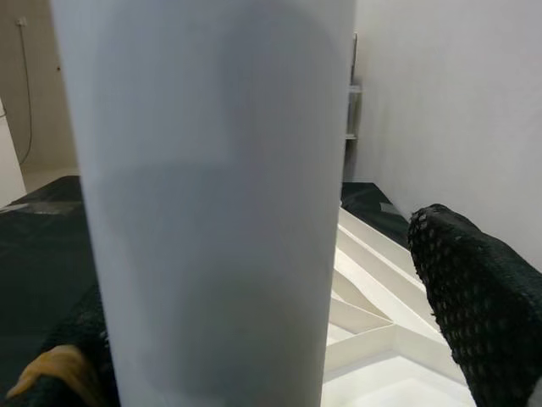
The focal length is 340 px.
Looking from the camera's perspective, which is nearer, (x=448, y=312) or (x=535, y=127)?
(x=448, y=312)

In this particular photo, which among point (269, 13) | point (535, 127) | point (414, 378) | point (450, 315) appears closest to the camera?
point (269, 13)

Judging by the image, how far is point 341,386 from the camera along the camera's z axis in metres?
0.299

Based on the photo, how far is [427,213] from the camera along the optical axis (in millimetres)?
93

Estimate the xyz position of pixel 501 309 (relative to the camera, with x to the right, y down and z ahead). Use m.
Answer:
(0.043, 0.021, 0.063)

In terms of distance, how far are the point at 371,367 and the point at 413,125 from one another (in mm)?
551

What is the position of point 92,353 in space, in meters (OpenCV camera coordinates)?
(-0.032, 0.028, 0.061)

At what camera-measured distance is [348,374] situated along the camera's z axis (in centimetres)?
31.1

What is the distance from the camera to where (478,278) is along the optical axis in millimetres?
68

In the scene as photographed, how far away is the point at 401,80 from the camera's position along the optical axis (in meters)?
0.761

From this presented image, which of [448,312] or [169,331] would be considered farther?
[448,312]

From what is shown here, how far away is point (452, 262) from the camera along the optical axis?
0.076m

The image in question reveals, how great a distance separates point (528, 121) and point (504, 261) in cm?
48.5

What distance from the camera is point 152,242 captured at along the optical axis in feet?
0.169

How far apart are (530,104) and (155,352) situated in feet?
1.777

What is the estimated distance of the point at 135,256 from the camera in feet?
0.175

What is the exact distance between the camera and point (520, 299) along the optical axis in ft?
0.199

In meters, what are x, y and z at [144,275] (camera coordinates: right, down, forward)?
(-0.020, 0.012, 0.053)

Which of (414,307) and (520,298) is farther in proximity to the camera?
(414,307)

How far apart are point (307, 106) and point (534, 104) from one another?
0.517 m

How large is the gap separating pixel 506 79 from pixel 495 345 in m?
0.544

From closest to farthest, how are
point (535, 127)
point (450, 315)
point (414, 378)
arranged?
point (450, 315), point (414, 378), point (535, 127)
